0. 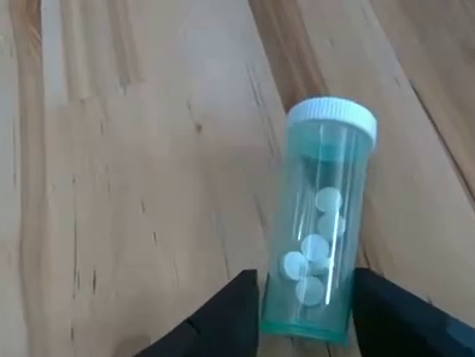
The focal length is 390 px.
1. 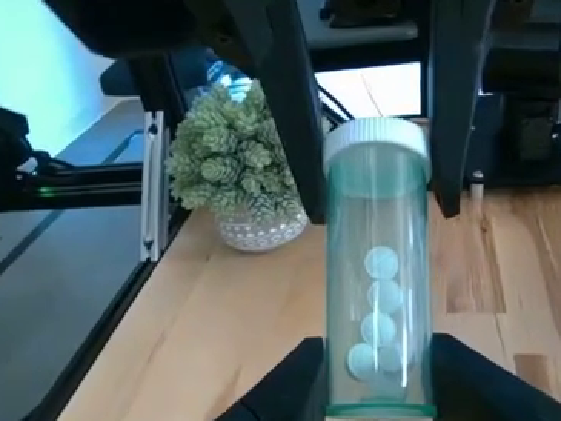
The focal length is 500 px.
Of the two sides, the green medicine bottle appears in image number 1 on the right.
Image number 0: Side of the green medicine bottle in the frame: right.
